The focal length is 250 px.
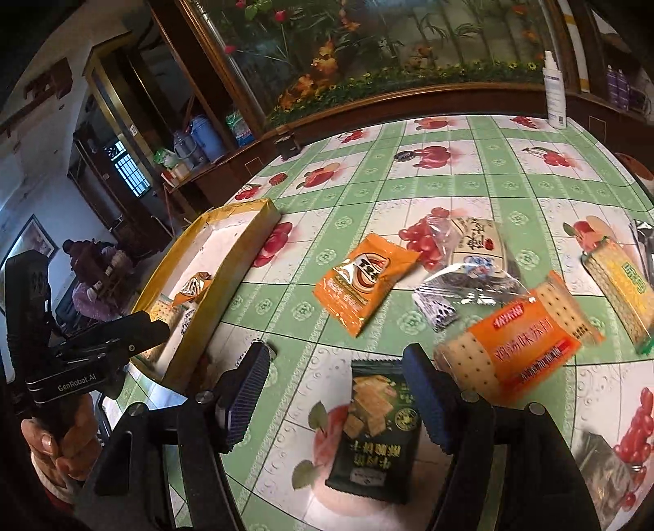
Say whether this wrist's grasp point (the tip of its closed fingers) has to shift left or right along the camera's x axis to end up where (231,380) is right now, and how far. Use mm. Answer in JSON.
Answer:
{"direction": "left", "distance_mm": 40}

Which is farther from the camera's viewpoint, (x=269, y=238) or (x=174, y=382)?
(x=269, y=238)

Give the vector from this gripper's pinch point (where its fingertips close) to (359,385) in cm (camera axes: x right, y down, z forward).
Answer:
(1.6, 3.2, 2.5)

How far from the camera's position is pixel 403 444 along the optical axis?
0.119m

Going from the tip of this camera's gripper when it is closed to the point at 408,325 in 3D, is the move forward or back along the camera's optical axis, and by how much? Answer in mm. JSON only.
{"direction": "forward", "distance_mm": 51}

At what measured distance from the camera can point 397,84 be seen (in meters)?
0.910

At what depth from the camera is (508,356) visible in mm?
116

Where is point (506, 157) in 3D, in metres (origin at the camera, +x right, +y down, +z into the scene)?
(0.251, -0.180, 0.270)

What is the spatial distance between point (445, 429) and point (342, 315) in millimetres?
138

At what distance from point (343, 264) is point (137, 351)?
0.613 ft

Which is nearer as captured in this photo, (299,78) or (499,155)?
(499,155)

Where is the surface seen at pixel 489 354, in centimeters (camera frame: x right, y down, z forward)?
(9.1, 4.3, 12.3)

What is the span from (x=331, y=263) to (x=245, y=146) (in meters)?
1.477

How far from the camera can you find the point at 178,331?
0.949 ft

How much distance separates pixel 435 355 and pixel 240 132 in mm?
1657

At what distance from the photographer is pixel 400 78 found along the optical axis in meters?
0.883

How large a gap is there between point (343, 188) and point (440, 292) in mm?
253

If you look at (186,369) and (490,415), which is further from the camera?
(186,369)

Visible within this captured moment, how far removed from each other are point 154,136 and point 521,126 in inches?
93.72

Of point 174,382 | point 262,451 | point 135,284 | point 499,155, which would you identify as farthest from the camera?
point 135,284

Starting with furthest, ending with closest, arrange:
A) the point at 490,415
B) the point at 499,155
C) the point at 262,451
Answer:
the point at 499,155 → the point at 262,451 → the point at 490,415

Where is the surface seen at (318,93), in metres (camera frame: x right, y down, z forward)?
(-0.082, -0.984, 1.050)

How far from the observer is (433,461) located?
0.111 metres

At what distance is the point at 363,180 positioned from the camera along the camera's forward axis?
0.355 meters

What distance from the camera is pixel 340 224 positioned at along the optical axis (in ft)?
0.978

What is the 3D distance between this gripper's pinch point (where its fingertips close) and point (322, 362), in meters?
0.065

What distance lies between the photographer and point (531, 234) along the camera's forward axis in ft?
0.592
